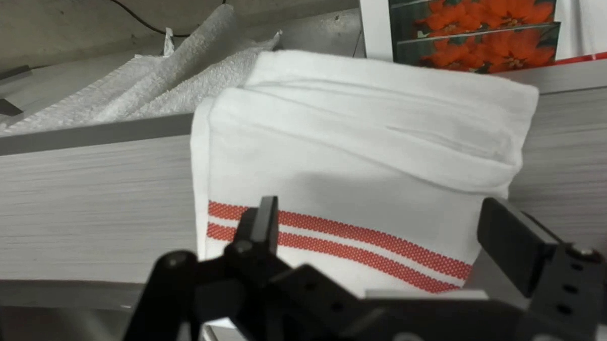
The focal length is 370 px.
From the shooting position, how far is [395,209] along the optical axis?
18.5 cm

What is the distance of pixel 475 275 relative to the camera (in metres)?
0.23

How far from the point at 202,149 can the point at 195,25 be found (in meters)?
1.04

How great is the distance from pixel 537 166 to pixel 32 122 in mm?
497

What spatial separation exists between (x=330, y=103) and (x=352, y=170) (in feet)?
0.11

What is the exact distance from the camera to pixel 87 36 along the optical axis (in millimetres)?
1177

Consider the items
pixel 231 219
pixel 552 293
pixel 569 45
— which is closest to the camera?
pixel 552 293

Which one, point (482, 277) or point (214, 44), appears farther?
point (214, 44)

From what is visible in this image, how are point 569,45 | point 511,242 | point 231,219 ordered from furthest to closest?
point 569,45, point 231,219, point 511,242

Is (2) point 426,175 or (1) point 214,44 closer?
(2) point 426,175

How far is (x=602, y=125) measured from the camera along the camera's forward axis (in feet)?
0.55

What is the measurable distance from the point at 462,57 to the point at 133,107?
0.30 metres

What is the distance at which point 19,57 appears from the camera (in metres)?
1.26

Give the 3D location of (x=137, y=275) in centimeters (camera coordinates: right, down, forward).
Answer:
(-12.6, 8.0, 28.3)

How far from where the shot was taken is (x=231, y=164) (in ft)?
0.62

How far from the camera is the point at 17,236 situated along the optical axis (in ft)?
0.94

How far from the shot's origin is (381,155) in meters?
0.17

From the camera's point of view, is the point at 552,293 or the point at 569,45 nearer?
the point at 552,293

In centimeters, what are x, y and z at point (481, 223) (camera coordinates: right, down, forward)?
(7.7, 2.3, 16.0)

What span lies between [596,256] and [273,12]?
3.535ft

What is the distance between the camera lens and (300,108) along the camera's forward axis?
17.2 cm

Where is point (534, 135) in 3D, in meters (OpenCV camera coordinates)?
(0.109, -0.017, 0.175)

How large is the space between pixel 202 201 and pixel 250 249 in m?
0.10
